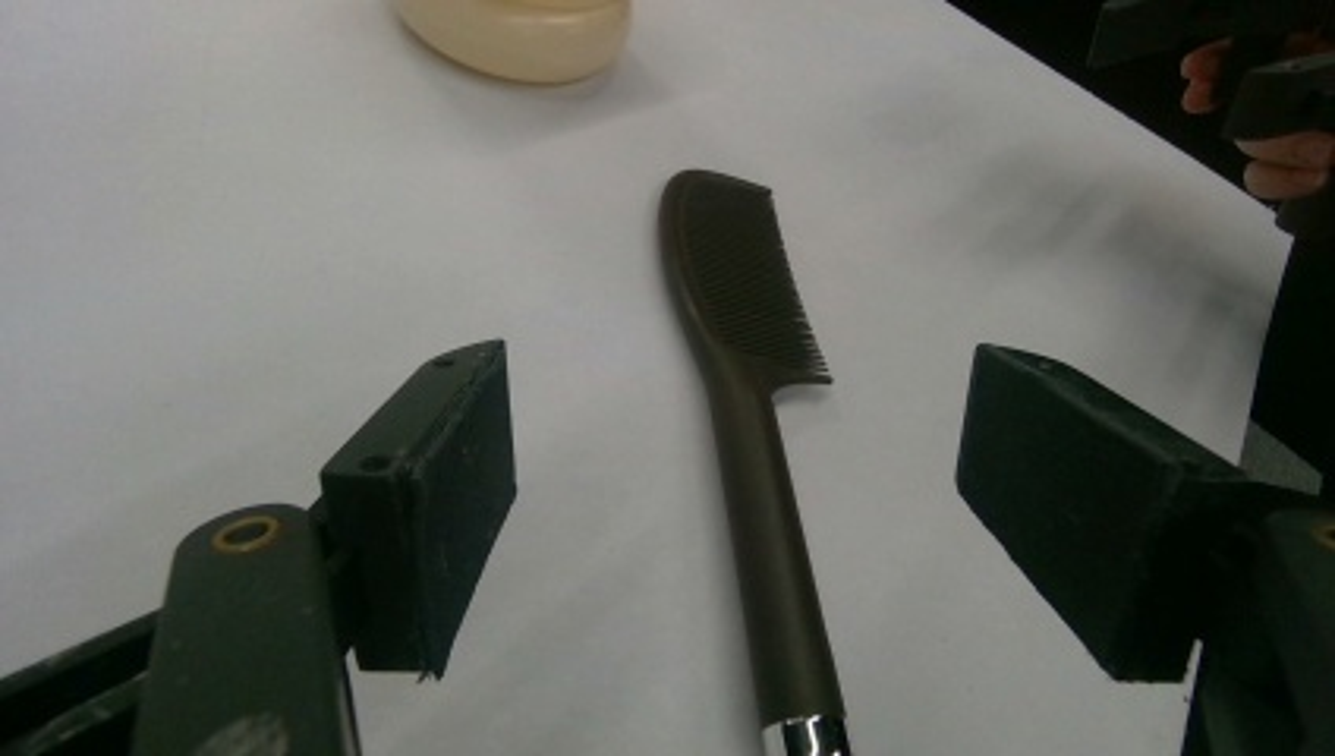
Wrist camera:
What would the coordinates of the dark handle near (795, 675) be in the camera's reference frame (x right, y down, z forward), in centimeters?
2.8, 6.5, 15.0
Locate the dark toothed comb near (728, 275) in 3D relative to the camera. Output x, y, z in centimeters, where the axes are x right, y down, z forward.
2.1, -3.6, 24.1
